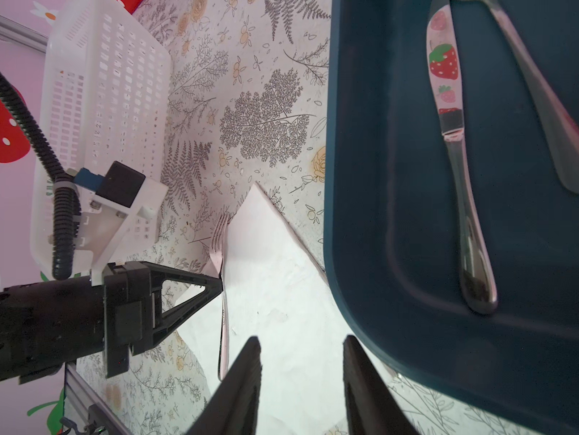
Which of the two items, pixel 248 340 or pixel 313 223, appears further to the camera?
pixel 313 223

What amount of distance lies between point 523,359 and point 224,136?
298mm

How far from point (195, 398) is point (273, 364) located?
150mm

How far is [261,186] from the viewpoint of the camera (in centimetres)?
24.9

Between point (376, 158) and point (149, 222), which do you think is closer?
point (376, 158)

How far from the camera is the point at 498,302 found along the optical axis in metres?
0.13

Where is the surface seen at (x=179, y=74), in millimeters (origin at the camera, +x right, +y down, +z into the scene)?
(-161, -198, 361)

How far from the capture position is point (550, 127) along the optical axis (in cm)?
11.6

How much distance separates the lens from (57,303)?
0.582 ft

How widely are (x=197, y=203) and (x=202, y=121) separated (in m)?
0.10

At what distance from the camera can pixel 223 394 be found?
0.07 m

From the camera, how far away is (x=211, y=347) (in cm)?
28.5

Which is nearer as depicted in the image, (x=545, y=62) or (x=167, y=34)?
(x=545, y=62)

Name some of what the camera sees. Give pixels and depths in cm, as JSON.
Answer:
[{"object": "tray", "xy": [371, 226], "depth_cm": 15.5}]

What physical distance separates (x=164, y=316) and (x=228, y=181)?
14.1cm

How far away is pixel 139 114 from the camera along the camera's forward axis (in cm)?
33.2

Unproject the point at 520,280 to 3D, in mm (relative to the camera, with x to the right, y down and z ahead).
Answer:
(122, 31, 122)

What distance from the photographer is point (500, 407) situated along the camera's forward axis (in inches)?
3.16
